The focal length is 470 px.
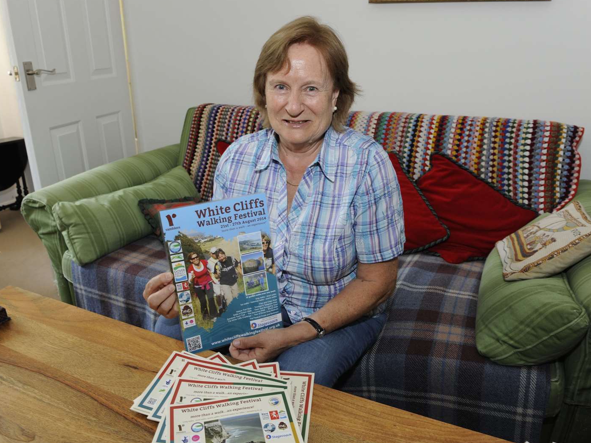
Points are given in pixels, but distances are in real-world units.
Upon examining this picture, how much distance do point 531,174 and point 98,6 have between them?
2497mm

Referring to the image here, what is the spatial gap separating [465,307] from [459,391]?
0.30m

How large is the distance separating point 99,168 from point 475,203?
64.5 inches

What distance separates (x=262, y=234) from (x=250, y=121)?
1.30m

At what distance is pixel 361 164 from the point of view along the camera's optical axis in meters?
1.21

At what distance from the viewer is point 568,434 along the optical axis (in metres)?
1.32

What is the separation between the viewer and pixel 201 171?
230 centimetres

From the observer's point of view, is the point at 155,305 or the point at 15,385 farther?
the point at 155,305

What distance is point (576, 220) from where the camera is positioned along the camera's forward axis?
1.45 metres

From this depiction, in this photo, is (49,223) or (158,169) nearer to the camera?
(49,223)

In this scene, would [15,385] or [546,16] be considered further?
[546,16]

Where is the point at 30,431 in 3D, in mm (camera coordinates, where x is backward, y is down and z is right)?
(-852, 388, -489)

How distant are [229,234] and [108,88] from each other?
7.46 ft

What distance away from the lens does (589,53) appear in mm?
1958

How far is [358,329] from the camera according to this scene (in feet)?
4.24

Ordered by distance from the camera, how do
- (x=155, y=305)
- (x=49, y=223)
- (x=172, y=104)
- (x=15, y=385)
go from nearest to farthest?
(x=15, y=385)
(x=155, y=305)
(x=49, y=223)
(x=172, y=104)

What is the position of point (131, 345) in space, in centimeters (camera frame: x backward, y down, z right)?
(-111, 30, -39)

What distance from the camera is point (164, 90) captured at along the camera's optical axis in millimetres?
2925

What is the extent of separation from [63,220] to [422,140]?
144cm

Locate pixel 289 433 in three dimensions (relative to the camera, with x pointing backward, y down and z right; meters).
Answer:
(-0.82, 0.37, -0.01)

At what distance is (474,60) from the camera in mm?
2141

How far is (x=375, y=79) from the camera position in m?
2.35

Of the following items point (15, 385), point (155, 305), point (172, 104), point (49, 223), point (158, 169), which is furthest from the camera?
point (172, 104)
